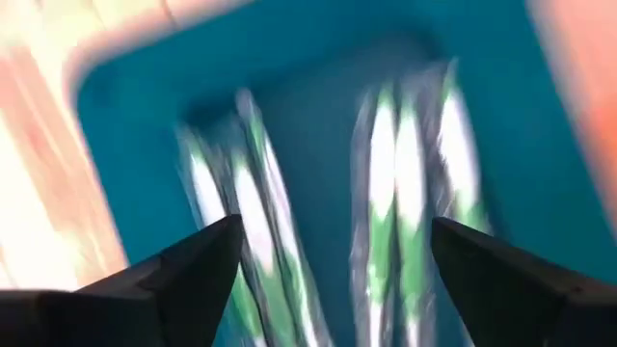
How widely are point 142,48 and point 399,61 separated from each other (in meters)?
0.133

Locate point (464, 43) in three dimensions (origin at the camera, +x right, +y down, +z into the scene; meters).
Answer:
(0.082, -0.069, 0.163)

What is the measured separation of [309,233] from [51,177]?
0.174 meters

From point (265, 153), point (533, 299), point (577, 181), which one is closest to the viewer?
point (533, 299)

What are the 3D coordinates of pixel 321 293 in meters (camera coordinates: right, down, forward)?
(0.008, 0.068, 0.180)

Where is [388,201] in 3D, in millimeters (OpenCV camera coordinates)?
(44, 15, 173)

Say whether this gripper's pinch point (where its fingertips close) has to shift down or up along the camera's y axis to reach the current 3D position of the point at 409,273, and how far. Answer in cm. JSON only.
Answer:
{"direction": "down", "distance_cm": 3.6}

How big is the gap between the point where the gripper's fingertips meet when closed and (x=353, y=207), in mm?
76

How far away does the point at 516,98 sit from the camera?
0.144 metres

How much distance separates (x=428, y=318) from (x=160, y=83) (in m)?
0.190

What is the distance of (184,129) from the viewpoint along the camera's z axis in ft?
0.620

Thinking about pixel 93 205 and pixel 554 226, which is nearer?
pixel 554 226

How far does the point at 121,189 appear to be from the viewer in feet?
0.460

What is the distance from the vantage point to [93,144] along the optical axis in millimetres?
134

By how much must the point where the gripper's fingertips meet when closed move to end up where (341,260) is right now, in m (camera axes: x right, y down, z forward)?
(0.009, 0.032, 0.073)

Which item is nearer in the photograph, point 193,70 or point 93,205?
point 193,70

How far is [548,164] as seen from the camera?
137 mm

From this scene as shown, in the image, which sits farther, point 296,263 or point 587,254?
point 296,263

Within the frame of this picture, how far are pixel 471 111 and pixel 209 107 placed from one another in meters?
0.152

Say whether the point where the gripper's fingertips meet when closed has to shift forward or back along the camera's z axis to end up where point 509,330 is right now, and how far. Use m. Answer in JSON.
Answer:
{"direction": "back", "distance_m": 0.038}

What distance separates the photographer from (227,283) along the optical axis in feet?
0.301

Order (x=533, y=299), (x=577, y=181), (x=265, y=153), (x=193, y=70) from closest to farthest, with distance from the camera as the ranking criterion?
(x=533, y=299) → (x=577, y=181) → (x=193, y=70) → (x=265, y=153)

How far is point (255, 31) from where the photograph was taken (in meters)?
0.144

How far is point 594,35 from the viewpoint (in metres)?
0.174

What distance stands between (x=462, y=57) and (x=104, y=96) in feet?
0.587

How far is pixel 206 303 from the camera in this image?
3.11 inches

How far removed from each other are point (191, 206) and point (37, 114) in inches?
4.95
